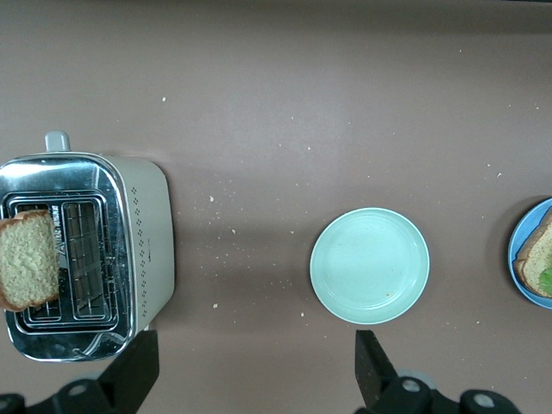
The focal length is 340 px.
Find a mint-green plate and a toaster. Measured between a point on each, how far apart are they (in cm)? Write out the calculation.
Mint-green plate: at (371, 254), depth ≈ 56.6 cm
Toaster: at (108, 204), depth ≈ 37.4 cm
Difference across the image ≈ 35.8 cm
Depth difference = 56.6 - 37.4 = 19.2 cm
Total distance = √(difference across the image² + depth difference²) = √(35.8² + 19.2²) = 40.6 cm
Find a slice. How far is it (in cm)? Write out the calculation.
Pixel: (29, 271)
Edge pixels: (29, 211), (29, 305)
Size in the image = 305 - 211 = 94 px
Actual size ≈ 10.4 cm
Depth = focal length × actual size / size in the image = 340 × 10.4 / 94 = 37.6 cm
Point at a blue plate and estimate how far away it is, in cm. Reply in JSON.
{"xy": [530, 222], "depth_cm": 55.5}
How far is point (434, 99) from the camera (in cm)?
54.3
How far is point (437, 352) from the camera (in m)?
0.59
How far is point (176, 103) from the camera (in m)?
0.54
